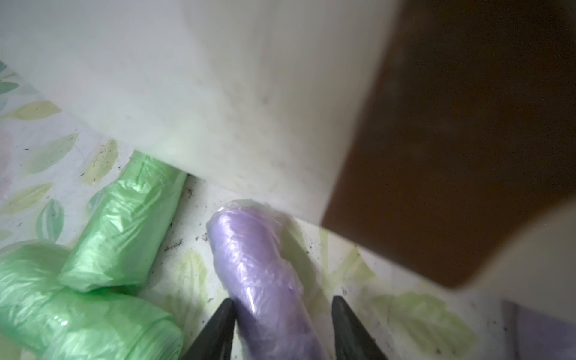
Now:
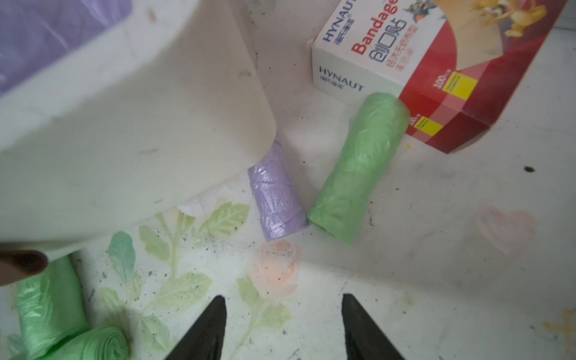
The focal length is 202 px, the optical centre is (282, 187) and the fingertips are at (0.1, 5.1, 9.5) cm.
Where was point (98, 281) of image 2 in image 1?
[194, 237]
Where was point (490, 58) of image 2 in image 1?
out of view
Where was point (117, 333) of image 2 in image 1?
[180, 347]
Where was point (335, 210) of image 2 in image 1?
out of view
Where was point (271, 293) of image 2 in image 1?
out of view
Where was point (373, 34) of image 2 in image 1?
out of view
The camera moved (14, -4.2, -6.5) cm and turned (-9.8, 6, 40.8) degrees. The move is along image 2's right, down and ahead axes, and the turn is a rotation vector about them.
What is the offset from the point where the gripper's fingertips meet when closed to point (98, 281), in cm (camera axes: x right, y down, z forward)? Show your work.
Match in image 1: (194, 237)
Lens distortion: small
Corrected for the turn = (194, 237) rotated by (9.8, -6, -40.8) degrees = (218, 257)
Parallax in x = 218 − 98 = 120 px
Pixels from centre = 218 − 282 = -64 px
Depth = (focal length × move right − pixels from centre × move ahead) / parallax = (202 × 14 − (-64) × (-6.5)) / 120 = (2828 − 416) / 120 = 2412 / 120 = 20.1 cm
Right of the camera ≈ -18.5 cm
Down from the camera ≈ 8.7 cm
Offset = (right, down, depth) − fingertips = (-18.5, 8.7, 20.1) − (0.1, 5.1, 9.5) = (-18.6, 3.6, 10.6) cm
Is that point where the fingertips would close? no
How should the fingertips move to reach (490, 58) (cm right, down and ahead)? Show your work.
Match in image 1: out of view, so can't triangulate
Depth ≈ 13.0 cm
Right of the camera ≈ 13.4 cm
Down from the camera ≈ -7.8 cm
Offset = (right, down, depth) − fingertips = (13.4, -7.8, 13.0) − (0.1, 5.1, 9.5) = (13.3, -12.9, 3.5) cm
Is that point where the fingertips would close? no
